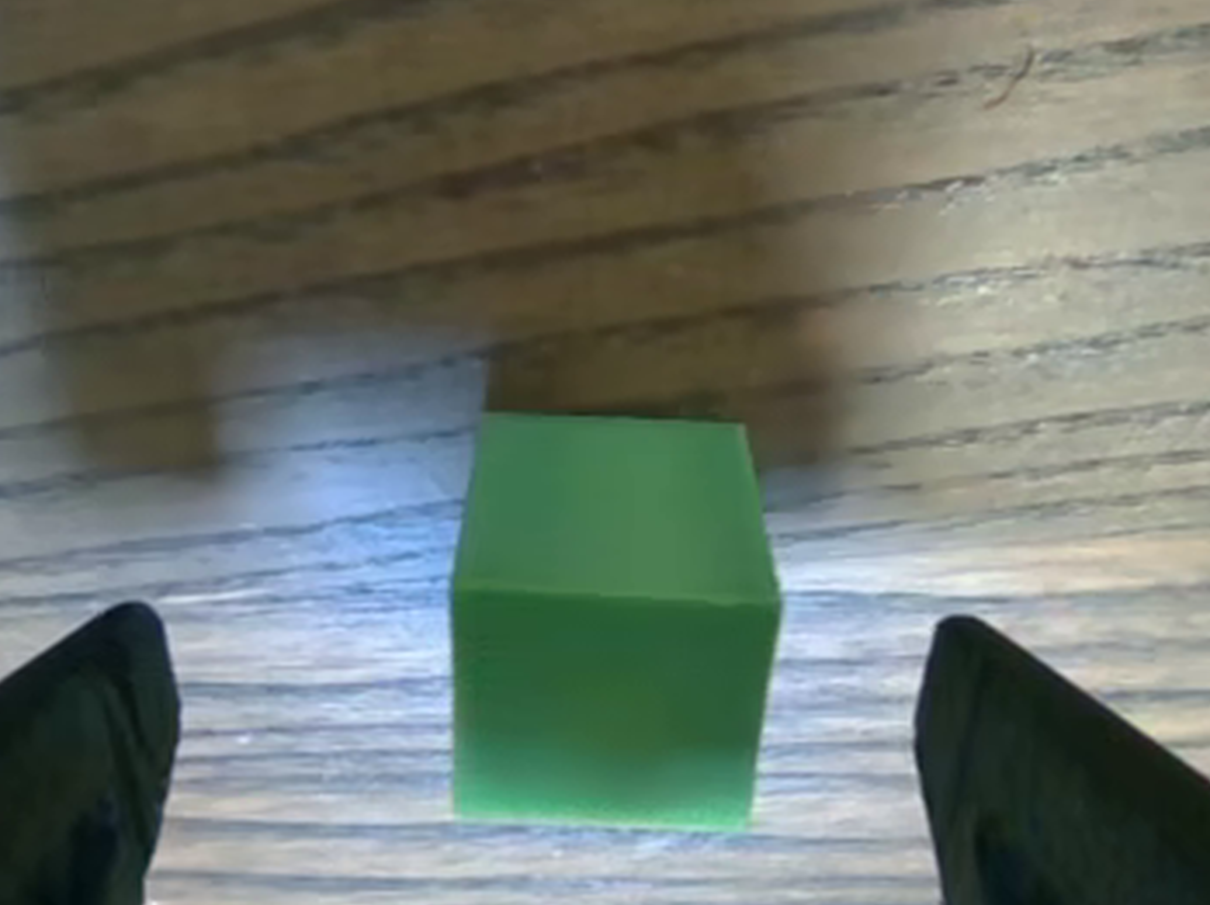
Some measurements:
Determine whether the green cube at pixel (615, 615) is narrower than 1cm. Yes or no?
No.

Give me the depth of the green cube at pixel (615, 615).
Roughly 8.9cm.

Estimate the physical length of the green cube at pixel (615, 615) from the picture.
Roughly 3.6cm.

